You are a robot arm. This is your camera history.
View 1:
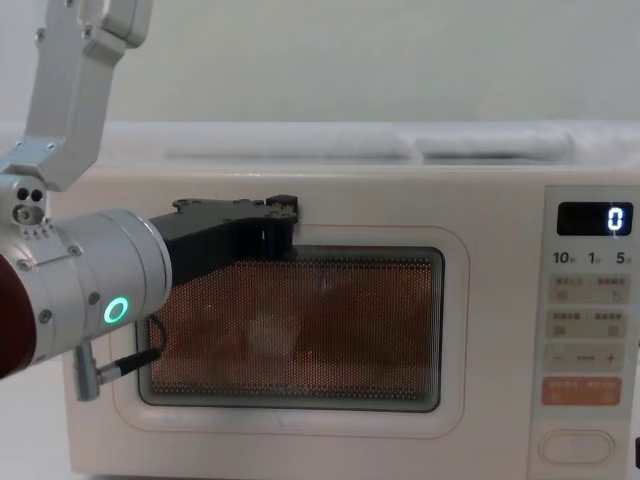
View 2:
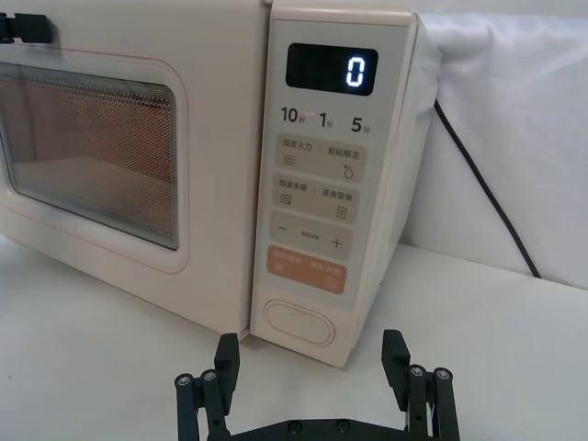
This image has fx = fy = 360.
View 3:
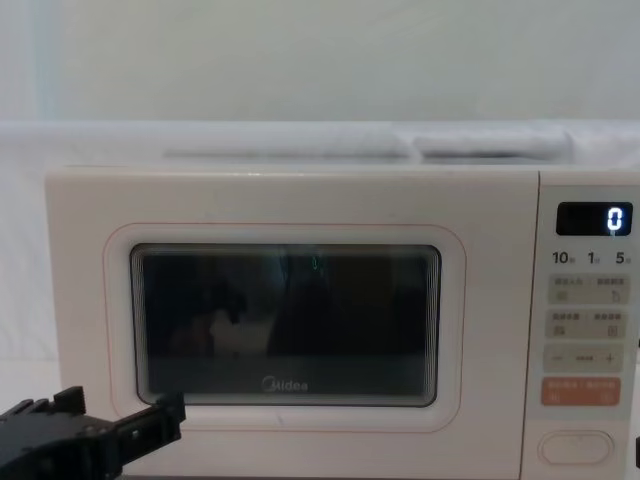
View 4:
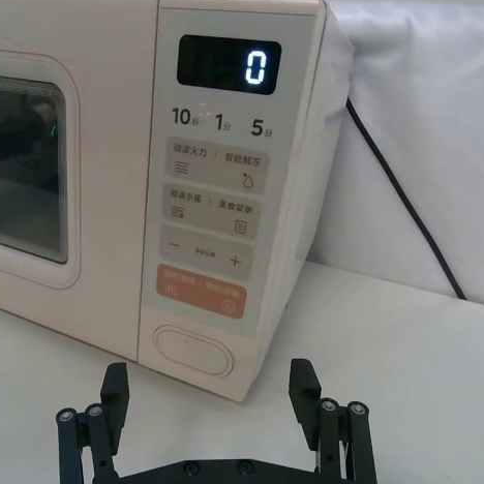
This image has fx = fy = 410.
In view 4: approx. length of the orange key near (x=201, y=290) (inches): 2.3
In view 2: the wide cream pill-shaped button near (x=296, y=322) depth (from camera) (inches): 10.7
